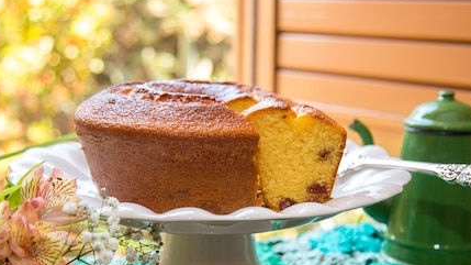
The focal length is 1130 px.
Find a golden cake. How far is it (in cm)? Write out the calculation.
Position in the image: (206, 146)
Edge pixels: (77, 133), (338, 157)
Size in the image = √((338 − 77)² + (157 − 133)²) = 262 px
Physical size ≈ 21.9 cm
Distance = focal length × physical size / size in the image = 1130 × 21.9 / 262 = 94.5 cm
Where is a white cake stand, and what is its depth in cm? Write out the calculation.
Position in the image: (222, 243)
Edge pixels: (11, 177), (400, 190)
Size in the image = √((400 − 11)² + (190 − 177)²) = 389 px
Physical size ≈ 33.4 cm
Distance = focal length × physical size / size in the image = 1130 × 33.4 / 389 = 97.0 cm
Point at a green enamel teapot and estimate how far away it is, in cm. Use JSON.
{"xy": [436, 200], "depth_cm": 107.4}
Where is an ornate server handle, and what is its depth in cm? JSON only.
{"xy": [449, 170], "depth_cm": 93.0}
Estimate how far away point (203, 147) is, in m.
0.926
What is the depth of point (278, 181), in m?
0.965
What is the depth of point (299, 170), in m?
0.958
